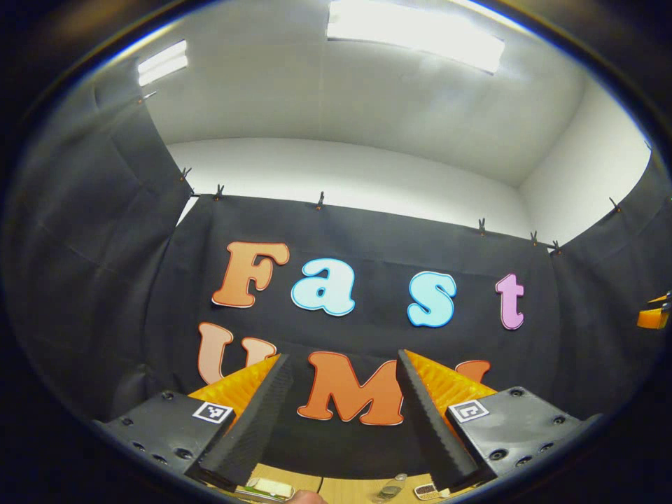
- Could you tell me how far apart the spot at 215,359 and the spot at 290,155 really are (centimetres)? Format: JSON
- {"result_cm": 160.7}
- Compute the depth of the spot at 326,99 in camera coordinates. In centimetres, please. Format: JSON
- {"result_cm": 125.6}
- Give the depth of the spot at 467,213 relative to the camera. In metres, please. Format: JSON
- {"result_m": 1.380}
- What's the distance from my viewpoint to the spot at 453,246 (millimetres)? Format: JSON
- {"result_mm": 731}
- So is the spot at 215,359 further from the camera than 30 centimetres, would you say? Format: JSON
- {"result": true}
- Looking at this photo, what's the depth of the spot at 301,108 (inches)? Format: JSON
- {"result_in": 53.7}
